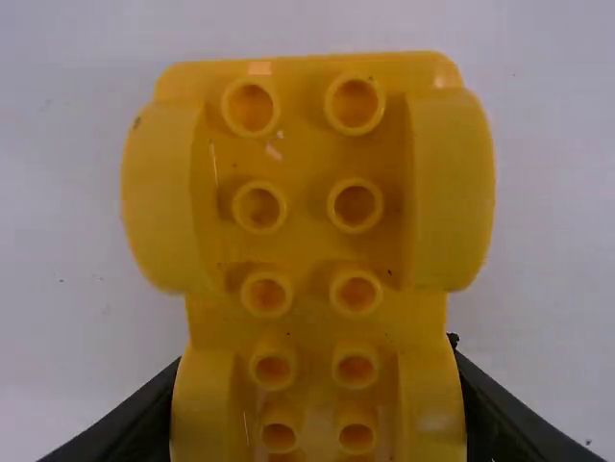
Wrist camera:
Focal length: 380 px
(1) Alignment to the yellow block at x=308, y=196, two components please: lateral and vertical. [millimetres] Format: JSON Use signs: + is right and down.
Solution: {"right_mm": -2, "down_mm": -49}
